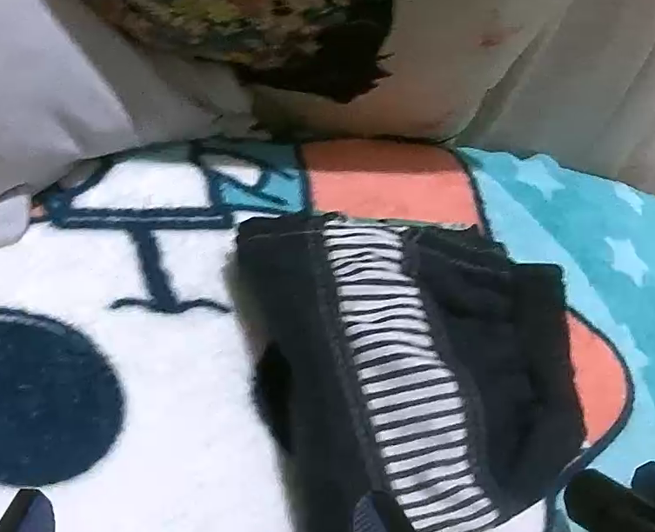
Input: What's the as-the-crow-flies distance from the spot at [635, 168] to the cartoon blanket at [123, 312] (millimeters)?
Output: Roughly 562 mm.
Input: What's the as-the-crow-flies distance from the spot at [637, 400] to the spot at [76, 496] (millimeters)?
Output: Roughly 336 mm.
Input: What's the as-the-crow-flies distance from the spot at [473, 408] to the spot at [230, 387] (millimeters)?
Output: Roughly 104 mm.
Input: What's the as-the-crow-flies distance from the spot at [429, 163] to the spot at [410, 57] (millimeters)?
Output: Roughly 105 mm.
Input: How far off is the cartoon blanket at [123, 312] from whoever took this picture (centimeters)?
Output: Roughly 23 cm.
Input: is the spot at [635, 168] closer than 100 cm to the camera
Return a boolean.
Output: True
